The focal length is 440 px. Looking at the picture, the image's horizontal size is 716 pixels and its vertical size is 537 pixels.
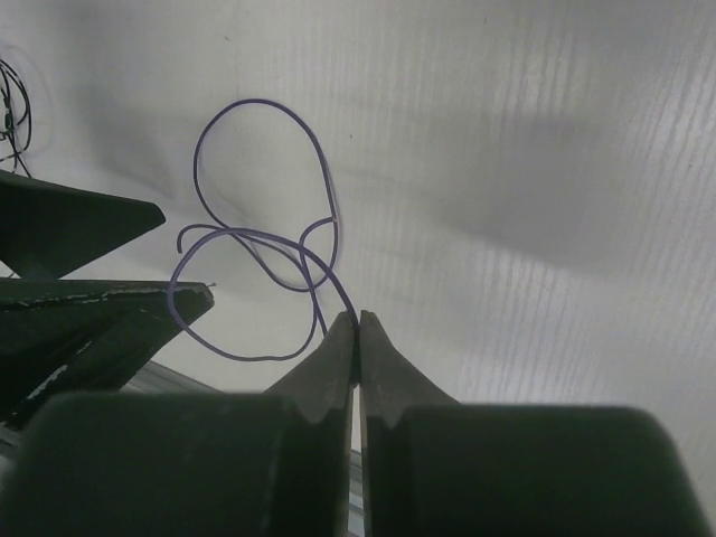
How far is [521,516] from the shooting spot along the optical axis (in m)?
0.03

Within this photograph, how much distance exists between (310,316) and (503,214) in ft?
0.41

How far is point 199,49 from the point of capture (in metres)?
0.22

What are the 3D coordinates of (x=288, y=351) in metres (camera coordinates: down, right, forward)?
(0.052, -0.046, 0.275)

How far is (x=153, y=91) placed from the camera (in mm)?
246

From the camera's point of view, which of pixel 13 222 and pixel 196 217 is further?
pixel 196 217

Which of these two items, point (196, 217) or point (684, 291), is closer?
point (684, 291)

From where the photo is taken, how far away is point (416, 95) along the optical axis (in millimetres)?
187

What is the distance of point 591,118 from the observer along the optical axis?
0.536 ft

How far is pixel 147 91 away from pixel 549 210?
22.8cm

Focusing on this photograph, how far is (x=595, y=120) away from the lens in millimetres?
163

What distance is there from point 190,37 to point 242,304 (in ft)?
0.50

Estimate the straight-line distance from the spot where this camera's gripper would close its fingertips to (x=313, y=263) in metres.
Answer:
0.10

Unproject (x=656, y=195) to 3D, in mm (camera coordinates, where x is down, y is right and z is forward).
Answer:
(-28, 113, 164)

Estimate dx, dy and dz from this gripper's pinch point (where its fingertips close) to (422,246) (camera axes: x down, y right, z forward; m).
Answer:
(-0.029, 0.031, 0.061)

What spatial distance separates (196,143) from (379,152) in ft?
0.37

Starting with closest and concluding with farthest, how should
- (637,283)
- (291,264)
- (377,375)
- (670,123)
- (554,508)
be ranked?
1. (554,508)
2. (377,375)
3. (670,123)
4. (637,283)
5. (291,264)

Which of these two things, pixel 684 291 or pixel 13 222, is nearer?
pixel 684 291

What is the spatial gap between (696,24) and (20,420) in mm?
262

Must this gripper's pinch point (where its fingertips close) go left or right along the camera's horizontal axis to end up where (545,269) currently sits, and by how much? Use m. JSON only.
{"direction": "right", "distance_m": 0.083}

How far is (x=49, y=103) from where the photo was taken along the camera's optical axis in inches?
11.29

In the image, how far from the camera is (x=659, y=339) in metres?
0.18

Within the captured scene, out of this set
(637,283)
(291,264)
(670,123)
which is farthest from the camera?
(291,264)

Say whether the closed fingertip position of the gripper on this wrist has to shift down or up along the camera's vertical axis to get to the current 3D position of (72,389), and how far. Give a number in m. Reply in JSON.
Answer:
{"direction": "down", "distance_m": 0.027}

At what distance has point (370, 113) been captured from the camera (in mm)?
198

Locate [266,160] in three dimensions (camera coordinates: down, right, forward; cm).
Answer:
(-5.8, -5.0, 23.0)

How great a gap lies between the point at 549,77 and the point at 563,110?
0.044ft
